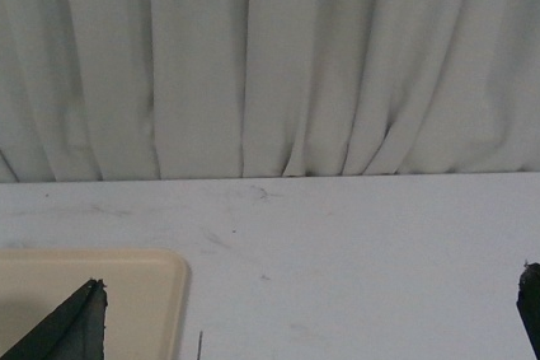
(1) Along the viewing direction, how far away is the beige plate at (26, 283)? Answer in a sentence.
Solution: The beige plate lies at roughly 48.0 centimetres from the camera.
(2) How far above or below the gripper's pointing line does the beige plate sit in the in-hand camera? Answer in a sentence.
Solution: Measured in the wrist cam image, the beige plate's vertical distance from the end effector's aim line is 26.5 centimetres down.
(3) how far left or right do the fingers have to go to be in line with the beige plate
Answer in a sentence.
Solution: The lateral shift required before the jaws line up with the beige plate is 22.4 centimetres left.
